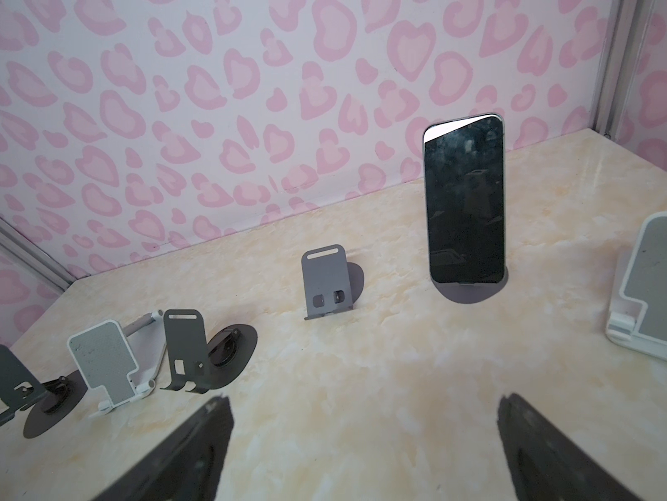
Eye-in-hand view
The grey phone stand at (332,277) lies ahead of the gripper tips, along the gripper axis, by 24 cm.
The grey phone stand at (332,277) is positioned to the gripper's left.
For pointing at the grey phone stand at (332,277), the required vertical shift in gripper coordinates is down.
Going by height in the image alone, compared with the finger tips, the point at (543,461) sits lower.
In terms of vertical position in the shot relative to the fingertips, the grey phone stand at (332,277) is further up.
